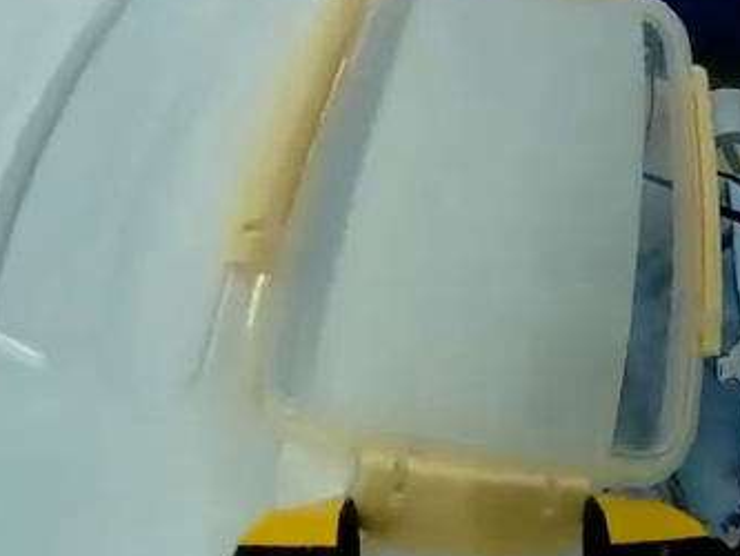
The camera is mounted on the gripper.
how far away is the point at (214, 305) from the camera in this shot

14.4 centimetres

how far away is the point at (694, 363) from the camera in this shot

11.8 centimetres

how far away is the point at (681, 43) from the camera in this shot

15.0 centimetres

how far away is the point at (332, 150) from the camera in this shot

15.4 centimetres

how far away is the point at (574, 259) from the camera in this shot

14.1 centimetres

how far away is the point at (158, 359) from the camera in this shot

14.1 centimetres

